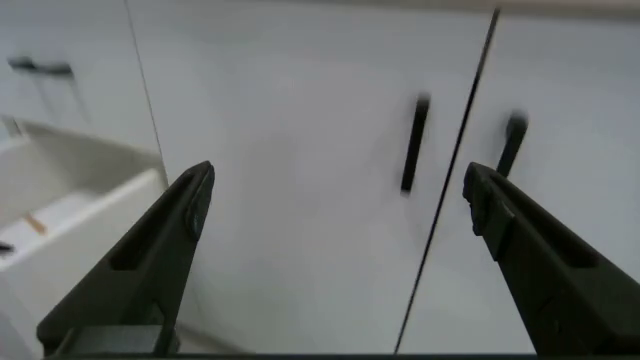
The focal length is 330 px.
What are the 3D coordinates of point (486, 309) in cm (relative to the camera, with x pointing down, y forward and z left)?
(16.2, 41.2, -21.5)

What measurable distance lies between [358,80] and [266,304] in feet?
1.392

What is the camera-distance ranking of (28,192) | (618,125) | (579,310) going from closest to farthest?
1. (579,310)
2. (618,125)
3. (28,192)

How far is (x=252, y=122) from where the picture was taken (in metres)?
0.396

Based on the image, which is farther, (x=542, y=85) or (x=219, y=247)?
(x=219, y=247)

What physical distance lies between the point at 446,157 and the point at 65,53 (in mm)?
527

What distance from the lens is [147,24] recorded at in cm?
38.0

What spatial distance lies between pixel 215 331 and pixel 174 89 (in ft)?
1.713

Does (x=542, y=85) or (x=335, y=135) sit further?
(x=335, y=135)

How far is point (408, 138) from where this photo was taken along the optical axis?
0.338 meters

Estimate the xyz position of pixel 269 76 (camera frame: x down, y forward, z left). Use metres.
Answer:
(-0.118, 0.358, 0.053)

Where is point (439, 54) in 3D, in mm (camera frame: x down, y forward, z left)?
(-116, 290, -110)

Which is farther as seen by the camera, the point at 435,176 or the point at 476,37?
the point at 435,176

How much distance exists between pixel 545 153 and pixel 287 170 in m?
0.276

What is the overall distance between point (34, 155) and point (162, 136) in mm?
353

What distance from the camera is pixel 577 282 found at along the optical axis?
71 mm

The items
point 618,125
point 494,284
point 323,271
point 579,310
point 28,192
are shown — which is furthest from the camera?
point 28,192

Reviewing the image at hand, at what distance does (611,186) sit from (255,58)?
0.371 meters

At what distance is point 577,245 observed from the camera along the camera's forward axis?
0.266ft

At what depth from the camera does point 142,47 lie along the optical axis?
15.73 inches

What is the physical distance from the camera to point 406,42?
0.293 m

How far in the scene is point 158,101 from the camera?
0.434 m

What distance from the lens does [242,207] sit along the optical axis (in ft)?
1.558
